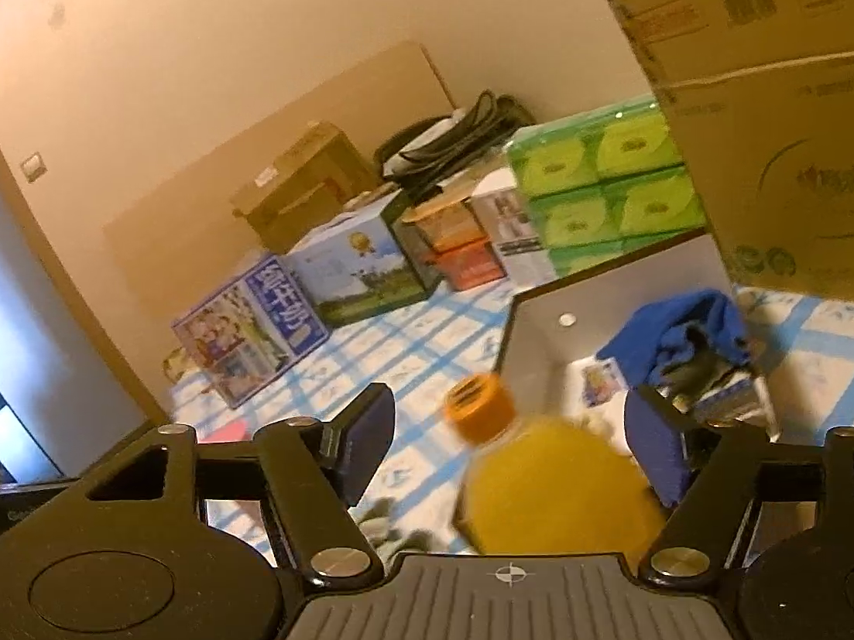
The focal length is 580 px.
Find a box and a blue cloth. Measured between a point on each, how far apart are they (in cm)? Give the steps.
Box: at (844, 62), depth ~ 40.0 cm
Blue cloth: at (650, 341), depth ~ 59.3 cm
Gap in the image plane ~ 28.0 cm
Depth gap = 59.3 - 40.0 = 19.3 cm
Straight-line distance = sqrt(gap in the image plane**2 + depth gap**2) = sqrt(28.0**2 + 19.3**2) = 34.0 cm
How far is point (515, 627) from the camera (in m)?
0.05
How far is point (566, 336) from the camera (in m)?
0.71
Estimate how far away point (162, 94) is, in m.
1.69
